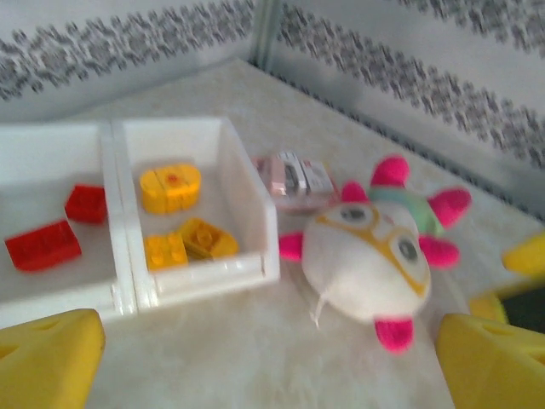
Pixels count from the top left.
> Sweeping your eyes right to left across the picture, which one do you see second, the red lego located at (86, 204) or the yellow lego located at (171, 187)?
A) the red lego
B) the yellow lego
A
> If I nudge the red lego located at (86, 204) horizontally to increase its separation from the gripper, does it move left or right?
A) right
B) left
B
